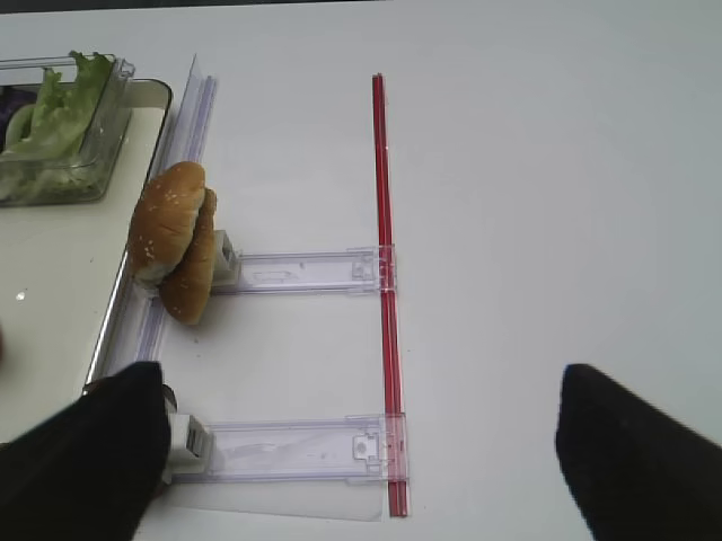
(1) How far off is the surface at (503, 236) from the surface at (305, 312)?
A) 162 mm
B) 92 mm
Solution: A
(2) the camera and the surface at (305, 312) less than 200 mm apart?
A) No
B) Yes
Solution: A
(3) I'd like the distance from the camera to the surface at (212, 298).
A) 397 mm
B) 739 mm
C) 214 mm
Solution: A
(4) For this image, determine the depth of the surface at (417, 215).
A) 436 mm
B) 260 mm
Solution: A
(5) Distance from camera: which is greater, the surface at (173, 109) or the surface at (313, 240)?
A) the surface at (313, 240)
B) the surface at (173, 109)
Solution: B
(6) How far from the surface at (173, 109) is the surface at (212, 298)?
A) 213 mm
B) 97 mm
C) 467 mm
Solution: A
